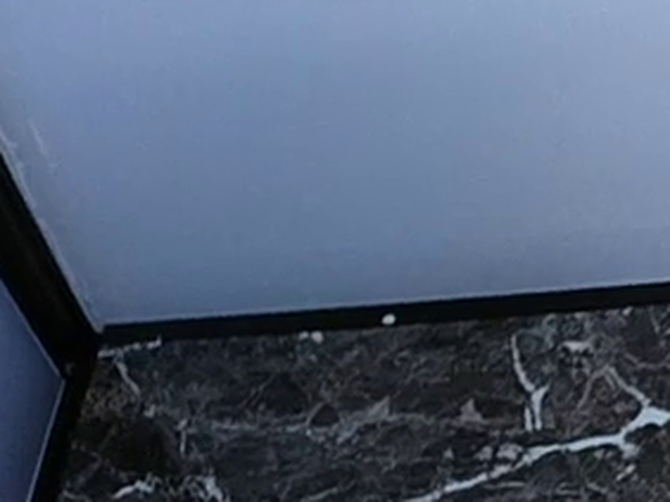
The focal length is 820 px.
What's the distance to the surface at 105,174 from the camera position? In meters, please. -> Approximately 0.499 m.
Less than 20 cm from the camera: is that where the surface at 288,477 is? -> no
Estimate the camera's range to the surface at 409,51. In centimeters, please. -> Depth: 42.7 cm.
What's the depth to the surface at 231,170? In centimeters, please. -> Its depth is about 49.1 cm.
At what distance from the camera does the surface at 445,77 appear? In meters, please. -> The camera is 0.435 m from the surface at 445,77.
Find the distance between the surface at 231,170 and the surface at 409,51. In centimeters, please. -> It comes to 13.3 cm.
